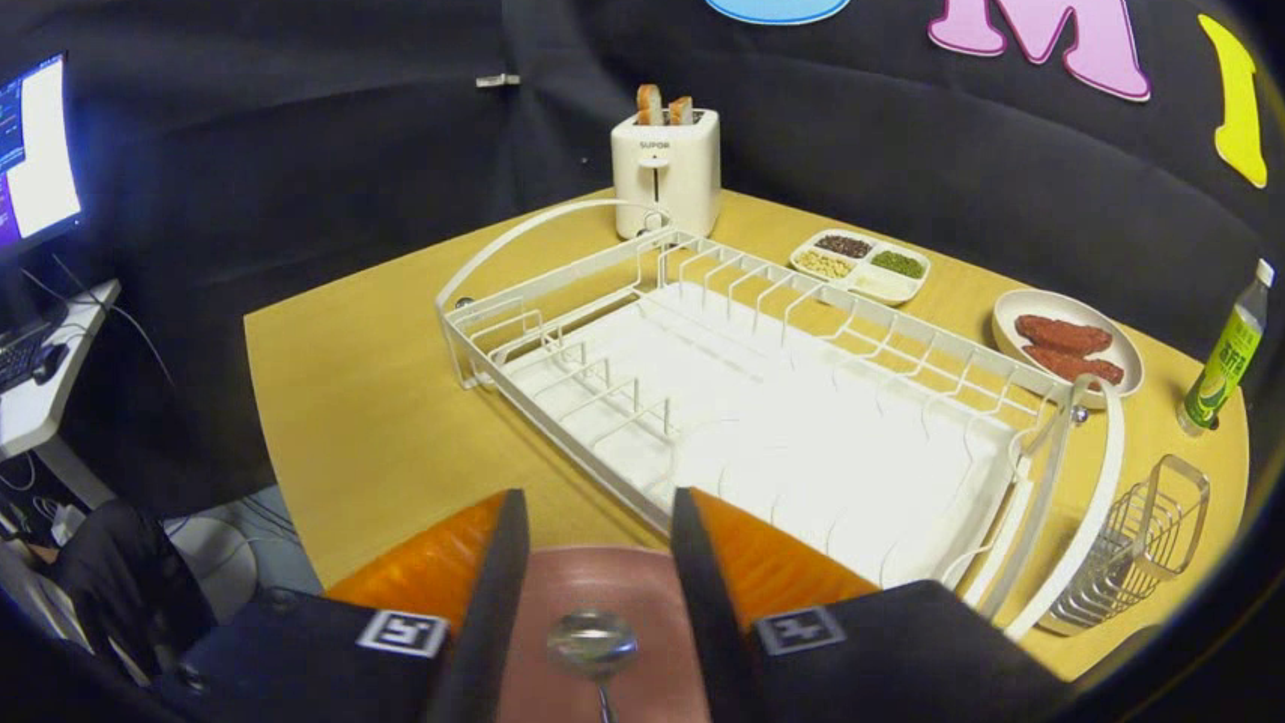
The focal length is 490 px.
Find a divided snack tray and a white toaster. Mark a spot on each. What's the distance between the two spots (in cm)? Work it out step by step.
Divided snack tray: at (858, 263), depth ≈ 52.2 cm
White toaster: at (666, 166), depth ≈ 52.6 cm
Offset across the image ≈ 25.9 cm
Depth offset = 52.6 - 52.2 = 0.4 cm
Straight-line distance = √(offset across the image² + depth offset²) = √(25.9² + 0.4²) = 25.9 cm
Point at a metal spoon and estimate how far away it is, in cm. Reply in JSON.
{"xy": [595, 644], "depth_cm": 17.7}
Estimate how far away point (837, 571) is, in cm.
8.4
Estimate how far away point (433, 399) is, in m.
0.38
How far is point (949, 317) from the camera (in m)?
0.43
